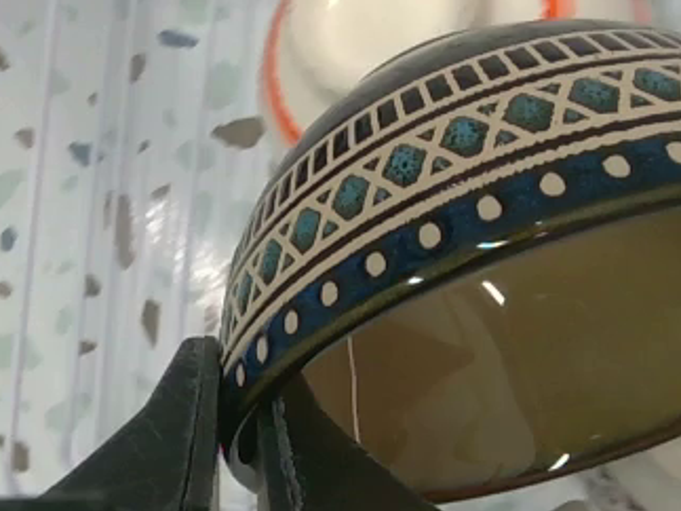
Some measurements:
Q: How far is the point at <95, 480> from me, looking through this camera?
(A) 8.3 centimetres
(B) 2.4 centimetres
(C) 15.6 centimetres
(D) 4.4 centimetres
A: A
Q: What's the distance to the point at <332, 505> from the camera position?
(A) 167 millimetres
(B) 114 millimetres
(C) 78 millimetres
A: C
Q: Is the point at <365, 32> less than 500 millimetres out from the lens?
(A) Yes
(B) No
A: A
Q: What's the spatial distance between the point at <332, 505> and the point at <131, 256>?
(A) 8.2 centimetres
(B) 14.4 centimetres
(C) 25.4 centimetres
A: C
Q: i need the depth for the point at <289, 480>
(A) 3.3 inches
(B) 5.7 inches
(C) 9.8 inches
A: A
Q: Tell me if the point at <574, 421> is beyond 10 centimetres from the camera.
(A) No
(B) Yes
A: B
